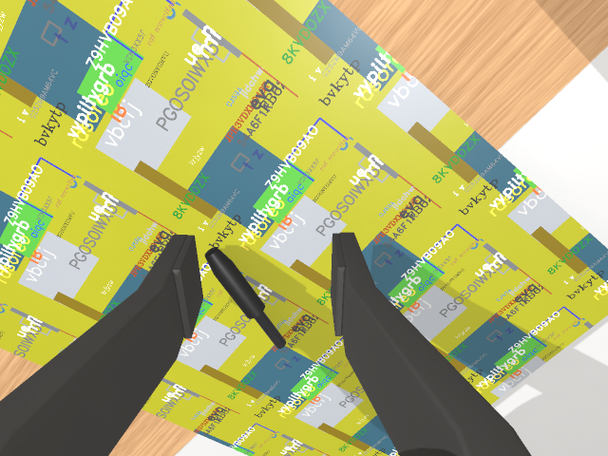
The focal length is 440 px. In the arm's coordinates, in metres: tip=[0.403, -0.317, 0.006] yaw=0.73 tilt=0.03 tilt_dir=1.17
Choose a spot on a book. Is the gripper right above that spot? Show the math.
Book: pixel (268, 190)
Spot straight below the gripper: (266, 245)
Gap right in the image ≈ 0.002 m
Gap up in the image ≈ 0.019 m
Image right, in the arm's axes = (cos(yaw), sin(yaw)) = (cos(0.73), sin(0.73)) = (0.745, 0.667)
Image up, in the arm's axes = (-sin(yaw), cos(yaw)) = (-0.667, 0.745)
Move = gap right × image right + gap up × image up = 0.002 × (0.745, 0.667) + 0.019 × (-0.667, 0.745) = (-0.011, 0.015) m
New position = tip + move = (0.403, -0.317) + (-0.011, 0.015) = (0.392, -0.302) m
Length of the move = √((-0.011)² + 0.015²) = 0.019 m
Lined up (within 0.02 m)? 0.019 < 0.02, so yes
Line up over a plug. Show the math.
Plug: pixel (242, 293)
Spot straight below the gripper: (266, 245)
Gap right in the image ≈ -0.008 m
Gap up in the image ≈ -0.013 m
Image right, in the arm's axes = (cos(yaw), sin(yaw)) = (cos(0.73), sin(0.73)) = (0.745, 0.667)
Image up, in the arm's axes = (-sin(yaw), cos(yaw)) = (-0.667, 0.745)
Move = gap right × image right + gap up × image up = -0.008 × (0.745, 0.667) + (-0.013) × (-0.667, 0.745) = (0.003, -0.015) m
New position = tip + move = (0.403, -0.317) + (0.003, -0.015) = (0.406, -0.332) m
Length of the move = √(0.003² + (-0.015)²) = 0.015 m
Lined up before moving (within 0.02 m)? 0.015 < 0.02, so yes
